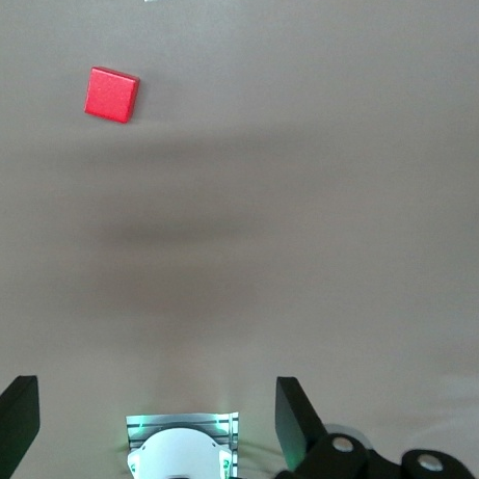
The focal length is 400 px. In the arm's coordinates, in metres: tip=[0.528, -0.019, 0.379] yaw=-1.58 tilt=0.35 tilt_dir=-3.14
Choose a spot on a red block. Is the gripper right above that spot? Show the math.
Red block: at (112, 89)
Where the gripper would land: (172, 156)
Offset right in the image: about -0.063 m
Offset up in the image: about 0.086 m
Image right, in the arm's axes = (cos(yaw), sin(yaw)) = (cos(-1.58), sin(-1.58)) = (-0.009, -1.000)
Image up, in the arm's axes = (-sin(yaw), cos(yaw)) = (1.000, -0.009)
Move = offset right * image right + offset up * image up = -0.063 * (-0.009, -1.000) + 0.086 * (1.000, -0.009) = (0.087, 0.062) m
Target = tip + move = (0.528, -0.019) + (0.087, 0.062) = (0.615, 0.043) m
Distance to move = sqrt(0.087^2 + 0.062^2) = 0.107 m
Lined up (within 0.02 m)? 0.107 >= 0.02, so no
